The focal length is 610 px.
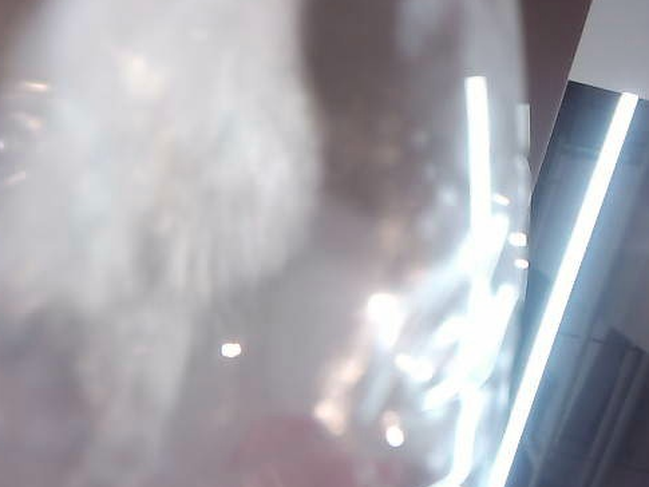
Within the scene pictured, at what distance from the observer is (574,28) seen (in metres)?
0.469

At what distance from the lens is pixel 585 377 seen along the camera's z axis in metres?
2.619

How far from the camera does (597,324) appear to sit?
8.610ft

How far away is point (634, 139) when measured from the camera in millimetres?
2619
